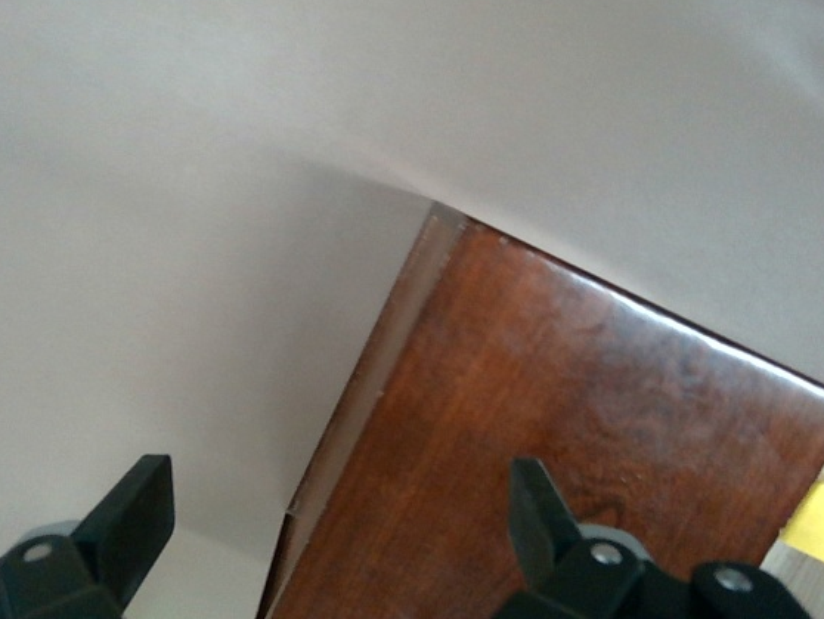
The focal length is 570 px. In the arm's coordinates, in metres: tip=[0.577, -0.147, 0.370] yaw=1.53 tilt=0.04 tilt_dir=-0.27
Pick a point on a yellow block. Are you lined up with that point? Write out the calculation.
Yellow block: at (812, 531)
Where the gripper would land: (369, 287)
Offset right in the picture ≈ 0.299 m
Offset up in the picture ≈ -0.146 m
Picture right, in the arm's axes = (cos(yaw), sin(yaw)) = (cos(1.53), sin(1.53)) = (0.041, 0.999)
Picture up, in the arm's axes = (-sin(yaw), cos(yaw)) = (-0.999, 0.041)
Move = offset right · picture right + offset up · picture up = 0.299 · (0.041, 0.999) + (-0.146) · (-0.999, 0.041) = (0.158, 0.293) m
New position = tip + move = (0.577, -0.147) + (0.158, 0.293) = (0.735, 0.146) m
Length of the move = √(0.158² + 0.293²) = 0.333 m
Lined up (within 0.02 m)? 0.333 ≥ 0.02, so no
